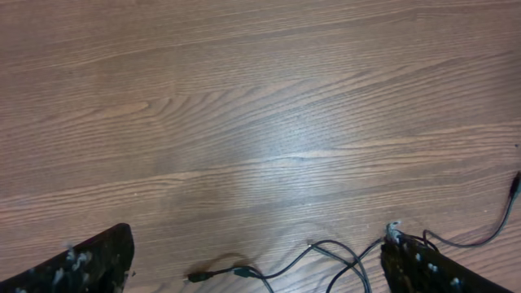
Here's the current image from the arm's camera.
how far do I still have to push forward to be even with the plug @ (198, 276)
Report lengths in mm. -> 201 millimetres
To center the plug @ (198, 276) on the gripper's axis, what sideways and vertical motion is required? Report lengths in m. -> Left: 0.096 metres, then down: 0.280 metres
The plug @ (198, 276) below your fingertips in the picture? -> Yes
